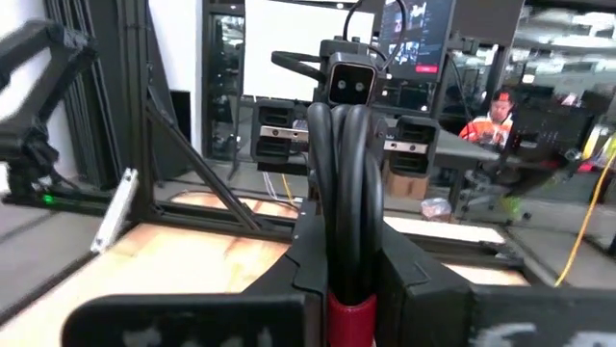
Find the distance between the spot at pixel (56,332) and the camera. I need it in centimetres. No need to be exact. Approx. 35 centimetres
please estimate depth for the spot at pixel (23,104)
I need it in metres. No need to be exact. Approx. 0.58 metres
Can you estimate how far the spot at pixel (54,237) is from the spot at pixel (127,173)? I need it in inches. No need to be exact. Approx. 6 inches
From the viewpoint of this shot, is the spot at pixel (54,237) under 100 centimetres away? Yes
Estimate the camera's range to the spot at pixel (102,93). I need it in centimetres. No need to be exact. Approx. 229 centimetres
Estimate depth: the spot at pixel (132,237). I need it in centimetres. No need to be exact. Approx. 55 centimetres
